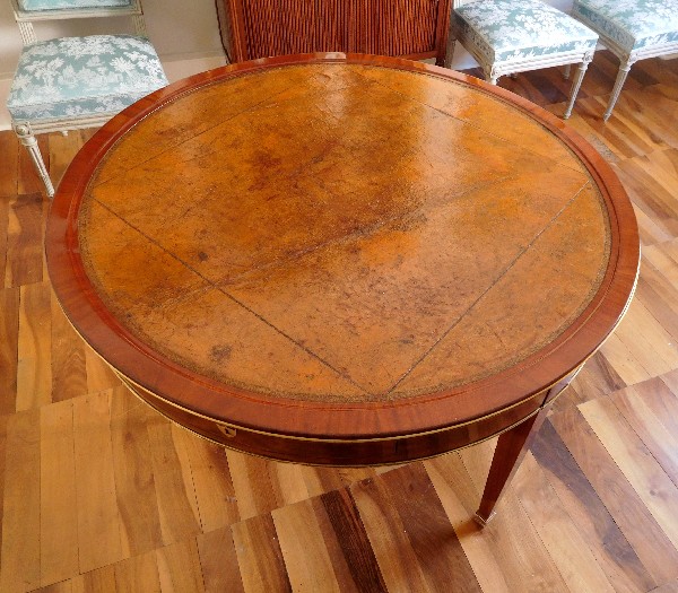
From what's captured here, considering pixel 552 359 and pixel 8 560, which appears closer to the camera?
pixel 552 359

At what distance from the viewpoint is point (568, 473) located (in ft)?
4.36

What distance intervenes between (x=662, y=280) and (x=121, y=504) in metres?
1.54

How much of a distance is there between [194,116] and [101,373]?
2.27 ft

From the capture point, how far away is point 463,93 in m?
1.30

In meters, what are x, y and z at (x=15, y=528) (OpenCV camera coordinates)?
(-0.67, 0.48, 1.23)

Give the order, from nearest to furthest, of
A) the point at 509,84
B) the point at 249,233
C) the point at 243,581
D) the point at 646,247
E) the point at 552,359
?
1. the point at 552,359
2. the point at 249,233
3. the point at 243,581
4. the point at 646,247
5. the point at 509,84

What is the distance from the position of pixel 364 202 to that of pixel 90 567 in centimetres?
89

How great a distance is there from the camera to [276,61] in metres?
1.38

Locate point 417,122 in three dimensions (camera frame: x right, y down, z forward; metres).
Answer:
(0.16, -0.35, 1.22)

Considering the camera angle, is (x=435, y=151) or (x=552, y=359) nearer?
(x=552, y=359)

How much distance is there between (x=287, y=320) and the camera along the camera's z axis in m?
0.85

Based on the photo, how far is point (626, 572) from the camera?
3.88 ft

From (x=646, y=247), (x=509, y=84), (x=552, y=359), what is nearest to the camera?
(x=552, y=359)

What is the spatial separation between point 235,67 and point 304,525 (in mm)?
1011

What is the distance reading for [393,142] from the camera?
1.17m

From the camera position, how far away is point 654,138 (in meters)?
2.25

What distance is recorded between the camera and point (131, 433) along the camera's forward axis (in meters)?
1.39

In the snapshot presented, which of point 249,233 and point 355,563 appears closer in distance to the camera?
point 249,233

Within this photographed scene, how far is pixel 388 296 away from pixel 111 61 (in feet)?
4.29

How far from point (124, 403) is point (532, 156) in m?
1.07

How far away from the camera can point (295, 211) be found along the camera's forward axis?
1022 mm

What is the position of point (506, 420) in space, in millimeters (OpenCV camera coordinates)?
(238, 176, 850)
